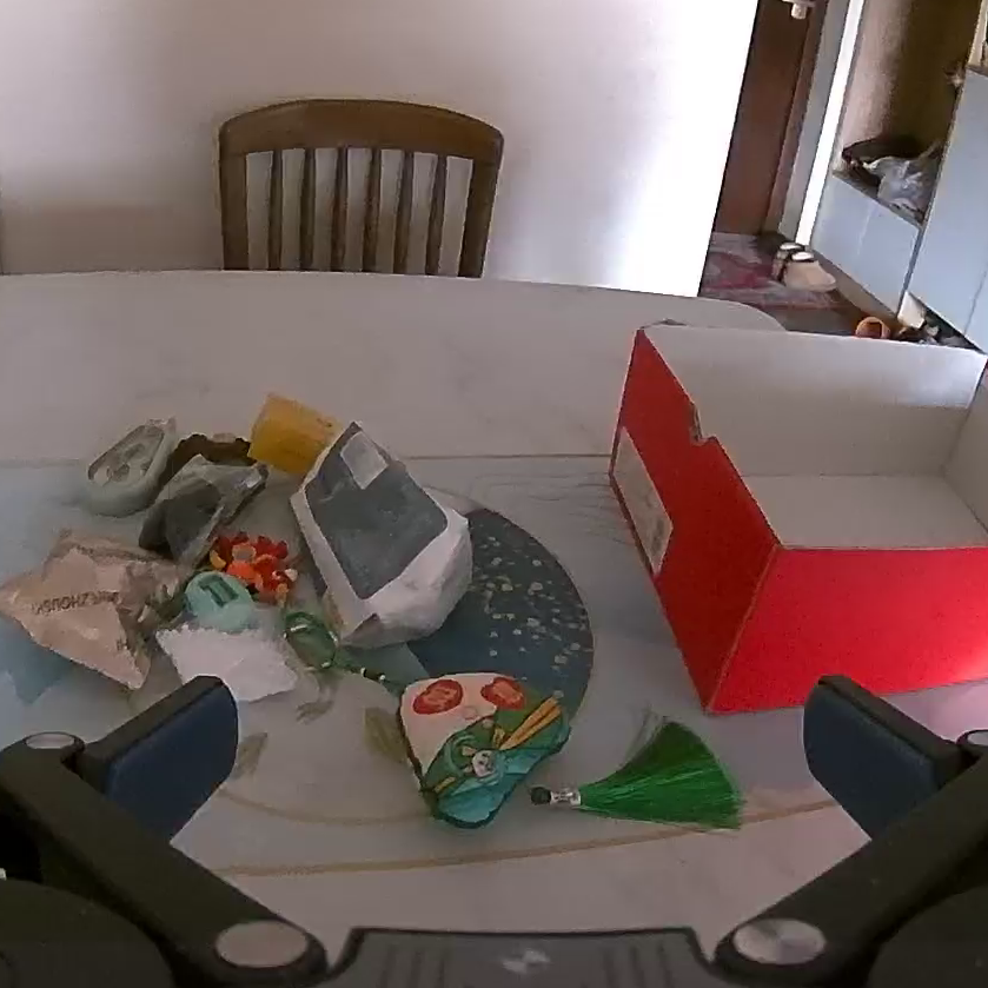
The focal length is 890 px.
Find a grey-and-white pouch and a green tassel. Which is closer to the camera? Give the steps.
Grey-and-white pouch: at (382, 541), depth ≈ 43.2 cm
Green tassel: at (664, 782), depth ≈ 37.4 cm
Compare the depths: 37.4 < 43.2
Answer: green tassel
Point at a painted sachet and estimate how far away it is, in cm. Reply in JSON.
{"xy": [485, 747], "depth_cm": 33.9}
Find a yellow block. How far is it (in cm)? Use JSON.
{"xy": [293, 429], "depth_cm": 48.8}
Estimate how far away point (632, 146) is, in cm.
146.3
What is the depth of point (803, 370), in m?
0.55
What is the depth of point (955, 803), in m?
0.08
